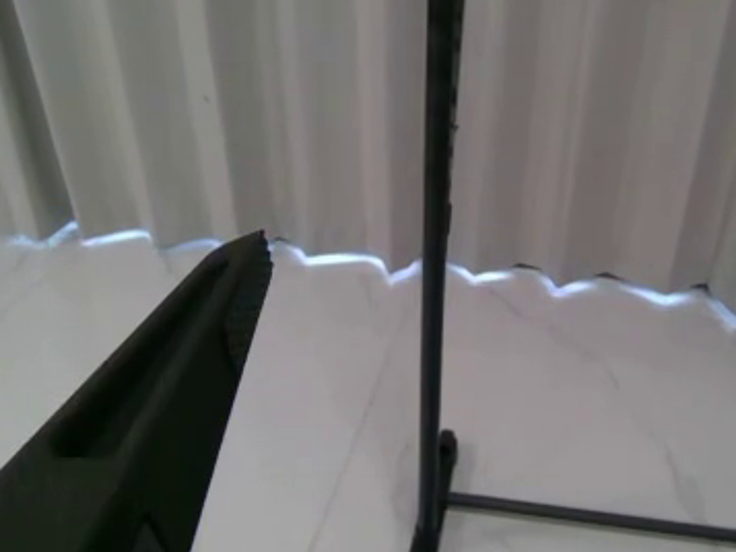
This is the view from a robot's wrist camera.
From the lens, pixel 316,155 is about 144.3 cm away.
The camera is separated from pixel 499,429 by 112.2 cm.
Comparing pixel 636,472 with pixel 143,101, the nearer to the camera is pixel 636,472.
